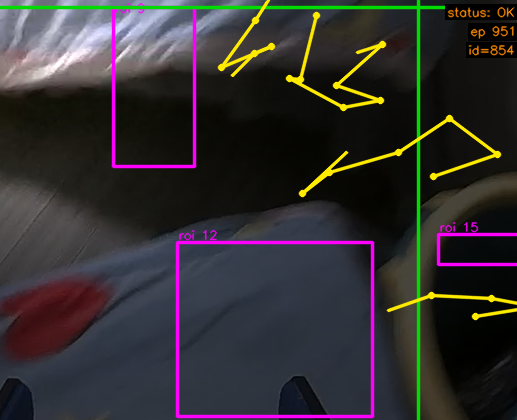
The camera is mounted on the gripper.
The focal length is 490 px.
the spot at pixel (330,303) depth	0.321 m
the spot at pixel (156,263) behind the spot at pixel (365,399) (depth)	0.076 m
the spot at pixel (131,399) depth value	0.288 m
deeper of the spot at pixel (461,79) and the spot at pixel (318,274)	The spot at pixel (461,79)
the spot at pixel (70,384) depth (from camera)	0.296 m
